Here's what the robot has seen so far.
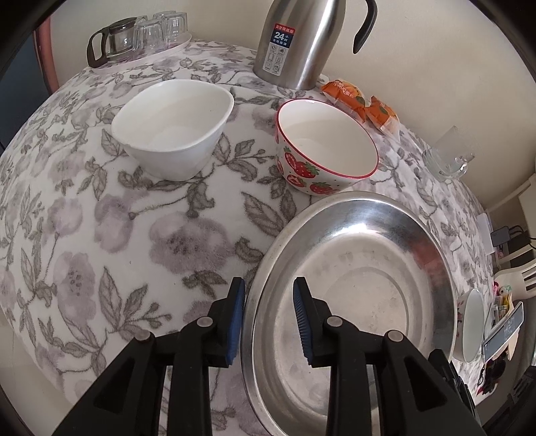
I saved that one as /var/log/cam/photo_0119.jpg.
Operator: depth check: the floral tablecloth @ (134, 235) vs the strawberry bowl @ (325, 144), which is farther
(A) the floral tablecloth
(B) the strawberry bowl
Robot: (B)
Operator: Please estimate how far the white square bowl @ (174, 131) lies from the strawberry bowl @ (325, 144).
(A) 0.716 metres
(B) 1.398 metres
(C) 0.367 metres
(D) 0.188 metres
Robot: (D)
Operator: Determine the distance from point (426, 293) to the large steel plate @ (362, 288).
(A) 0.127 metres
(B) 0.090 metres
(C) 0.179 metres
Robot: (B)
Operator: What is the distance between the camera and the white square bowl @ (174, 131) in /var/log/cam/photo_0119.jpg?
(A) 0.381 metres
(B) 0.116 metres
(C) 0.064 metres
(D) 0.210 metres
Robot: (D)
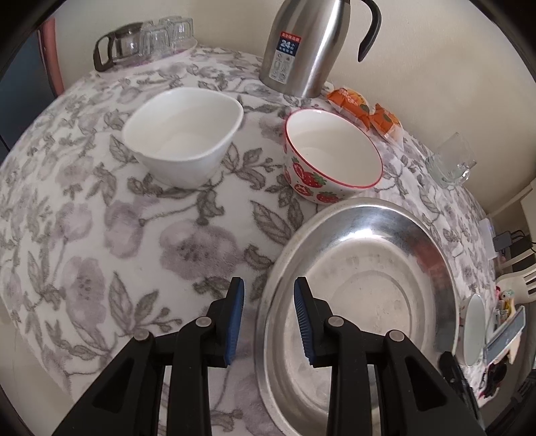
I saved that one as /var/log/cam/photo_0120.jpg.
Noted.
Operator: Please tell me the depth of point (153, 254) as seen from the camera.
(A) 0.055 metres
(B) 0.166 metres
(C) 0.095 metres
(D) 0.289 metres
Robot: (B)
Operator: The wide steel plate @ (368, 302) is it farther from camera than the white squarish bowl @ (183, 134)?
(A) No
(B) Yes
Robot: (A)
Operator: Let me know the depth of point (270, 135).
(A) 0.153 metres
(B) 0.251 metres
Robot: (B)
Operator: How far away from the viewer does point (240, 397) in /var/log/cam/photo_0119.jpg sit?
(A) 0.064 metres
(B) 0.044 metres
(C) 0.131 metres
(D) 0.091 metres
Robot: (C)
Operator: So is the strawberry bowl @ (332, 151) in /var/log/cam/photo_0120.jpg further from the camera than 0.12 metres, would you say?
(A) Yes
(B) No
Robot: (A)
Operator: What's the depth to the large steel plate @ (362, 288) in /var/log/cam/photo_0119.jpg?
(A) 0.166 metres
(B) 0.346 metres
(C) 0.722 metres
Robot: (A)
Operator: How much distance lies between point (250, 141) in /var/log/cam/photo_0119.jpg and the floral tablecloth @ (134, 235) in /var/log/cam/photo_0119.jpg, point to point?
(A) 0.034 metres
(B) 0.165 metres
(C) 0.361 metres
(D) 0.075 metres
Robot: (B)
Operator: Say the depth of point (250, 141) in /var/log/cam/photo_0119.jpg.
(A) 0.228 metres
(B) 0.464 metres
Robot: (A)
